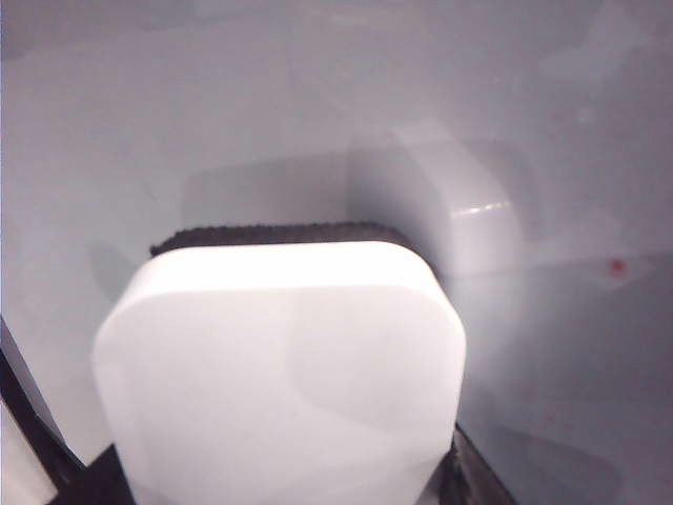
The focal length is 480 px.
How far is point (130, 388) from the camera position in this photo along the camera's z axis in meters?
0.075

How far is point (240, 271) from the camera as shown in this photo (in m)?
0.072

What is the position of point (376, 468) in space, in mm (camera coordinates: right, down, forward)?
(6, 40, 88)

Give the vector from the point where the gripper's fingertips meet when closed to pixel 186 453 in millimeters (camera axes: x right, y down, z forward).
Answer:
(-18, -2, -13)

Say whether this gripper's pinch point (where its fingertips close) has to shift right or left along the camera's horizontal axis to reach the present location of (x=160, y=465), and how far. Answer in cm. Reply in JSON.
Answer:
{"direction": "left", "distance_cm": 2.3}

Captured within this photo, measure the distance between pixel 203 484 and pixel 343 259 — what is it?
49mm

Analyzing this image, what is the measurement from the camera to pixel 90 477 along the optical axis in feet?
0.260

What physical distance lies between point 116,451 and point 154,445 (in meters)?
0.011

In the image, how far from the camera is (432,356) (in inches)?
3.05

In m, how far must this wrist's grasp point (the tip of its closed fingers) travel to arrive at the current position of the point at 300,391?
0.023

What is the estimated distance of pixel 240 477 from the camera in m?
0.087

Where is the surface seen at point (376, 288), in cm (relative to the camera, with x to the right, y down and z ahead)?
(0.5, 0.6, 7.1)

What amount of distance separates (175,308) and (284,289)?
1.6 centimetres

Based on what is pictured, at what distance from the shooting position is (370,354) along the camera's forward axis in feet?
0.249

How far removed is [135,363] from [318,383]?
0.093 feet

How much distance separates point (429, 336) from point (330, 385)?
0.059 ft

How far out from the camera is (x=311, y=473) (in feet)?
0.288

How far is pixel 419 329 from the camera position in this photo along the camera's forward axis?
2.96 inches

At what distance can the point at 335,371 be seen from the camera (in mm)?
77

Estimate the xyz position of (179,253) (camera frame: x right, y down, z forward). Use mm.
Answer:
(-26, 0, 76)

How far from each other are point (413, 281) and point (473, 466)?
1.45 inches
